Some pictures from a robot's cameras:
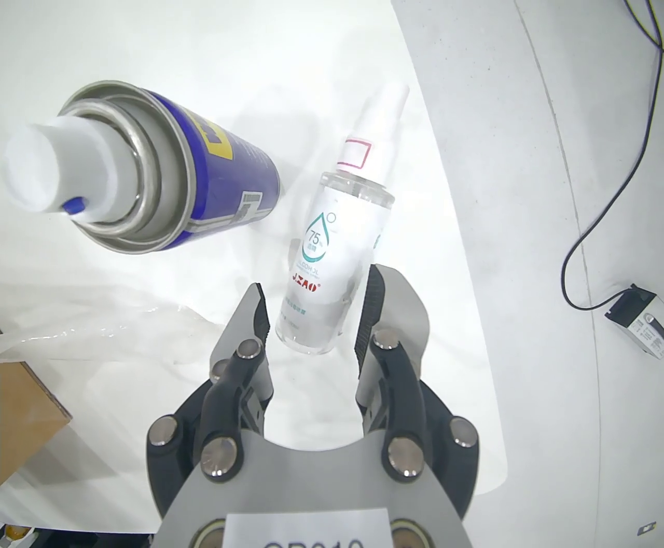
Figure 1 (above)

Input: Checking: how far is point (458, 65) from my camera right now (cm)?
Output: ~58.3 centimeters
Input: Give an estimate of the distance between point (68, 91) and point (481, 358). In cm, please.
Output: ~33.0 centimeters
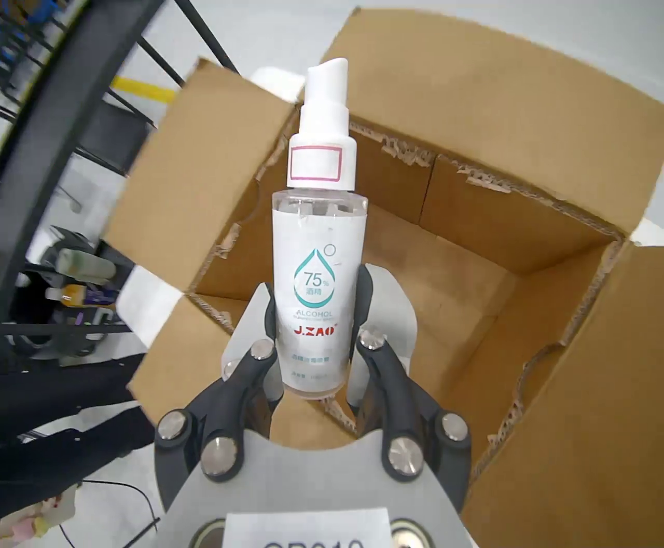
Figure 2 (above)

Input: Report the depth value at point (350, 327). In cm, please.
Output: ~10.4 centimeters
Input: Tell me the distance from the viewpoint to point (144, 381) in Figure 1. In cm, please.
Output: ~21.1 centimeters
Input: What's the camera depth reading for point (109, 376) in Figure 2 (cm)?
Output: ~74.8 centimeters
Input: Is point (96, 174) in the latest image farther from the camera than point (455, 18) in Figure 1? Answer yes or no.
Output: Yes
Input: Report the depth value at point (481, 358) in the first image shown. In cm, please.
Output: ~17.3 centimeters
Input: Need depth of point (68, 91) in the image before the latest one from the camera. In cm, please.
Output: ~14.5 centimeters
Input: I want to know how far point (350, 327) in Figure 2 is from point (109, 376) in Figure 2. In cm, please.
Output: ~100.1 centimeters
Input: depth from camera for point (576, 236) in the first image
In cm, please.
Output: ~66.5 centimeters
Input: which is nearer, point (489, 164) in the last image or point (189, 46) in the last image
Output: Point (489, 164) in the last image
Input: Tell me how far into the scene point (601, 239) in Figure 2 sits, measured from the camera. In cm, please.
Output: ~17.4 centimeters
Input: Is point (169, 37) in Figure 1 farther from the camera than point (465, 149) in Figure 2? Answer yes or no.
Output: No
